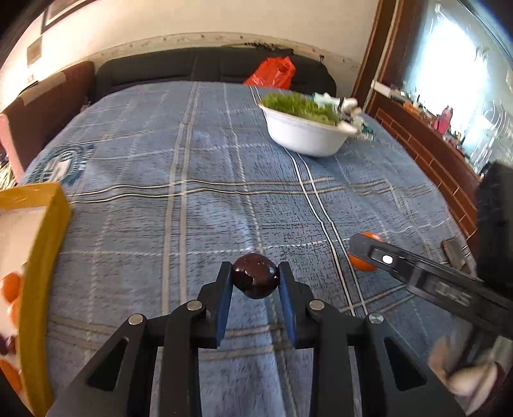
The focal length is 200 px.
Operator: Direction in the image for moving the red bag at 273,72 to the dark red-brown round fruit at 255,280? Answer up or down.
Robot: down
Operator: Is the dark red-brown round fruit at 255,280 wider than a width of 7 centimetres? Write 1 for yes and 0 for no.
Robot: 0
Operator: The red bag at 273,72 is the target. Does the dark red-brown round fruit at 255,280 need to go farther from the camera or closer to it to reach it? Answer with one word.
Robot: farther
